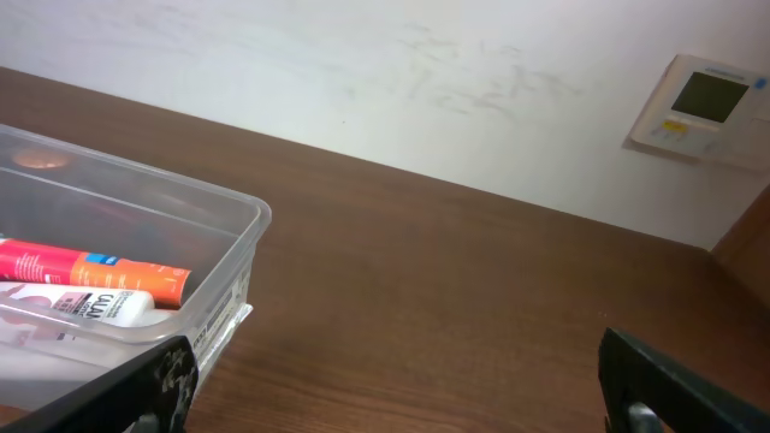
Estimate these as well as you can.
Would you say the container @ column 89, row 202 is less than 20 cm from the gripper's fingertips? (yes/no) no
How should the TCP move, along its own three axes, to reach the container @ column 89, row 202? 21.5 cm to the left, 3.8 cm down and 18.8 cm forward
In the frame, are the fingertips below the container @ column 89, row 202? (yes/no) yes
